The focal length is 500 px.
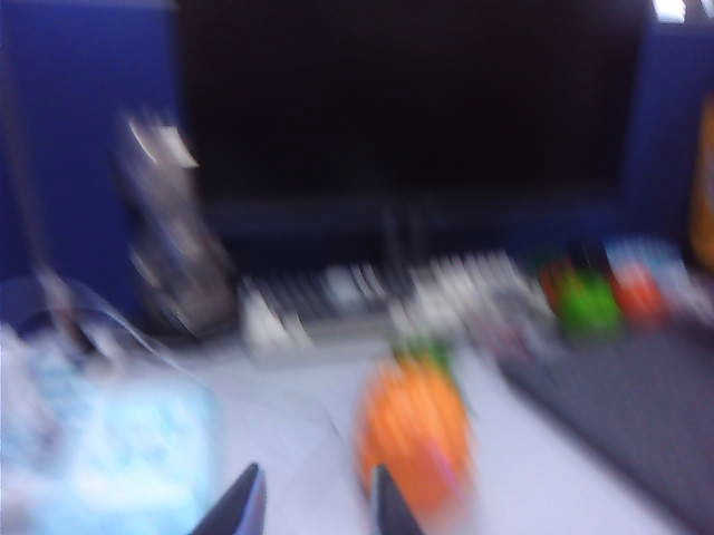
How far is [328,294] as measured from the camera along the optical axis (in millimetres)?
769

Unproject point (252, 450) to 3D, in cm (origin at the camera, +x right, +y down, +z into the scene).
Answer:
(-11.4, 18.3, 51.0)

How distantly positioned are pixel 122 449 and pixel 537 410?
427 mm

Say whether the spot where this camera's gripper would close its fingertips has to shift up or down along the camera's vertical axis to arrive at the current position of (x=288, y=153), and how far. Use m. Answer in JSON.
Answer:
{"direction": "up", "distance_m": 0.182}

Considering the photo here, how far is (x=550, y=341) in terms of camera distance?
71.2 centimetres

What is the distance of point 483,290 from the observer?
2.630 ft

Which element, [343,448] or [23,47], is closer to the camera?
[343,448]

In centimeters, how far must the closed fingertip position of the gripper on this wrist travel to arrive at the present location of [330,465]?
42.5

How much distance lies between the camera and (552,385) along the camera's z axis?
588mm

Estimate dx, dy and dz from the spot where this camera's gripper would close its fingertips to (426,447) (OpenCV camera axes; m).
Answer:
(0.055, 0.099, 0.294)

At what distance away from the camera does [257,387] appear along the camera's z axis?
623mm

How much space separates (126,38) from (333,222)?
1.158 ft

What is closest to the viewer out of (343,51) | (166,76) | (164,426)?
(164,426)

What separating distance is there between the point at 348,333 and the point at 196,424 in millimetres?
259

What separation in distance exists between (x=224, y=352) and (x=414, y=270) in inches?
12.90

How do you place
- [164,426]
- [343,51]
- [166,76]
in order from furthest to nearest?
[166,76] > [343,51] > [164,426]

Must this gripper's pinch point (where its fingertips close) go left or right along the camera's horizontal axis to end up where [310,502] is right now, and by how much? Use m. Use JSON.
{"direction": "left", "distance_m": 0.040}

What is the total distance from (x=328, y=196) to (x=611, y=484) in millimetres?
445

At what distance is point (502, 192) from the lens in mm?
723

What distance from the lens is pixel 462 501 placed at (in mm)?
448

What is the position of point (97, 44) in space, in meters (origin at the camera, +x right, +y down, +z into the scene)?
(-0.342, -0.287, 0.648)

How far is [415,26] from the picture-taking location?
2.030 ft

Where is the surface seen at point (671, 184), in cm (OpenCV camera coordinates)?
(56.2, -15.6, 94.1)

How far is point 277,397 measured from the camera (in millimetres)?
602

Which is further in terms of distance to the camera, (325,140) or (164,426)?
(325,140)

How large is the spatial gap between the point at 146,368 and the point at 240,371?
0.400 ft
